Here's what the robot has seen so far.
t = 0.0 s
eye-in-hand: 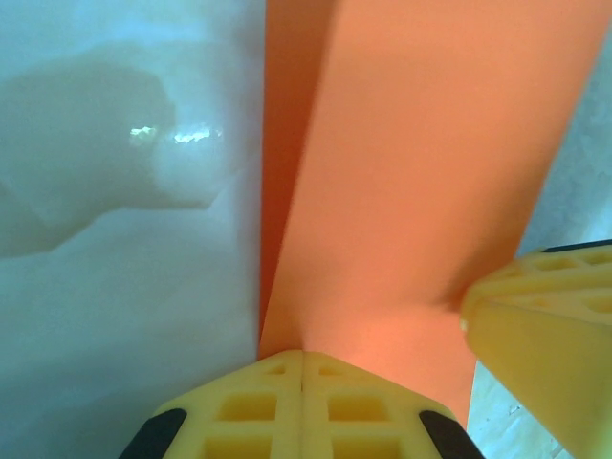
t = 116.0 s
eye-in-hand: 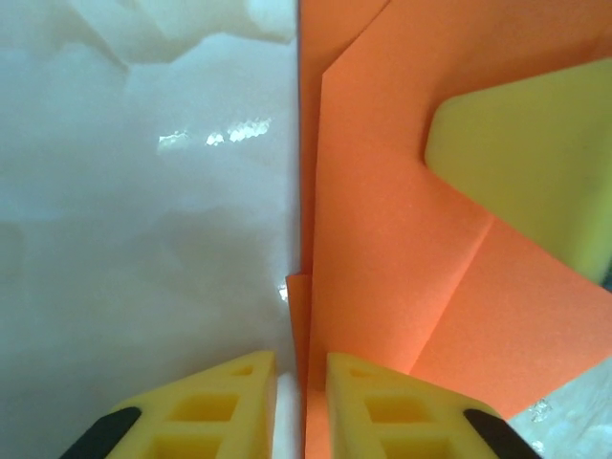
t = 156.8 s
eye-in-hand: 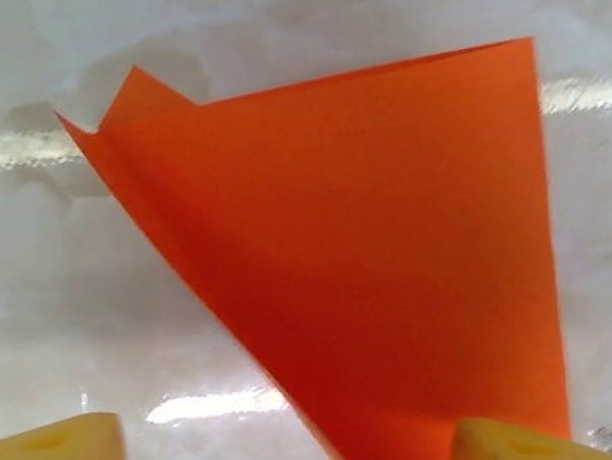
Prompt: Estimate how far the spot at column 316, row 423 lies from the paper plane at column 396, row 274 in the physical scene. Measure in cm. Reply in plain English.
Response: Close to 3.7 cm.

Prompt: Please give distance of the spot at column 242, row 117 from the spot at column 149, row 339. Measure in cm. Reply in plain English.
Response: approx 5.1 cm

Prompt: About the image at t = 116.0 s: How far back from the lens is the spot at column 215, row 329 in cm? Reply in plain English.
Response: Depth: 8.6 cm.

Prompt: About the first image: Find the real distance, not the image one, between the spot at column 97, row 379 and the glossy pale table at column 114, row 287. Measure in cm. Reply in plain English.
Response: ~1.8 cm

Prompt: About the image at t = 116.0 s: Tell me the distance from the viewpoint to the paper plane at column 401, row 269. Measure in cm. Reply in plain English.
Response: About 9.8 cm.

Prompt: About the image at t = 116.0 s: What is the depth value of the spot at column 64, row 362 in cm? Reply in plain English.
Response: I'd estimate 7.2 cm.

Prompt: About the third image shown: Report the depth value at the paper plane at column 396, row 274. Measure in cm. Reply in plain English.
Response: Somewhere near 11.5 cm.

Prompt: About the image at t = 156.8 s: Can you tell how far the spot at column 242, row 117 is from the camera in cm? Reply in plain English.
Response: Estimated at 10.8 cm.

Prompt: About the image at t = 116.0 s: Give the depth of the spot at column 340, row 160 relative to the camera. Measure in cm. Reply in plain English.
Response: Its depth is about 8.7 cm.

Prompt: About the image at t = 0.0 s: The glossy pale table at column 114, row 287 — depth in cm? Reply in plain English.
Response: The glossy pale table at column 114, row 287 sits about 6.5 cm away.

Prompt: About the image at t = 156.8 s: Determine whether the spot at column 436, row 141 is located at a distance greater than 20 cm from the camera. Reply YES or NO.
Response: NO

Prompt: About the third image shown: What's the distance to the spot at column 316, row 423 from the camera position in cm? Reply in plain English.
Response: It's about 12.2 cm away.

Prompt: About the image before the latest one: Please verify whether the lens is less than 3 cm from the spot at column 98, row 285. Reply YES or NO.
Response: NO

